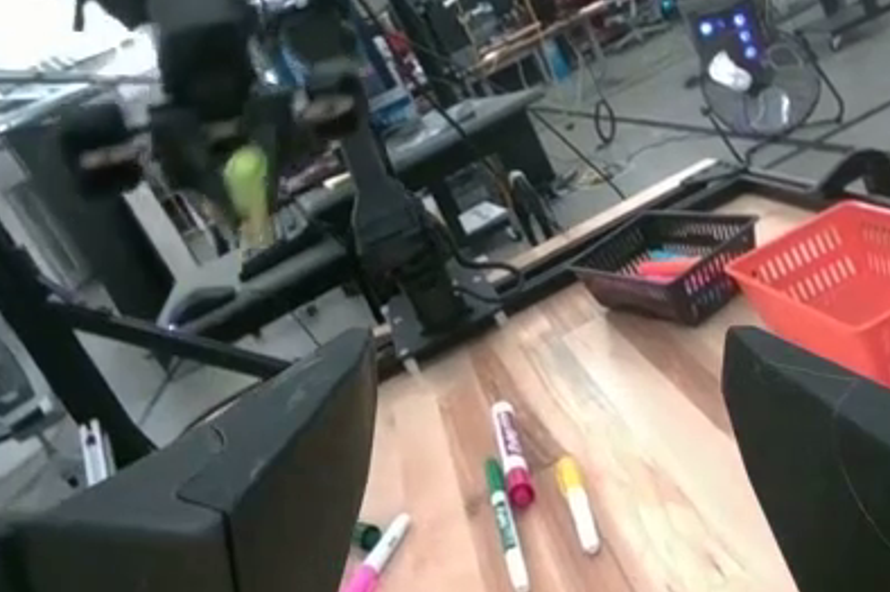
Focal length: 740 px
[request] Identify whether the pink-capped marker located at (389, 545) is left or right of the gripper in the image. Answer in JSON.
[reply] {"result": "left"}
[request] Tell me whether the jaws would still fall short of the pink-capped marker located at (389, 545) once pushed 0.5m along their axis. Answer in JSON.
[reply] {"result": false}
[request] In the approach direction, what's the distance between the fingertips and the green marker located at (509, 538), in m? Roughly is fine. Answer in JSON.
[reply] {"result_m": 0.26}
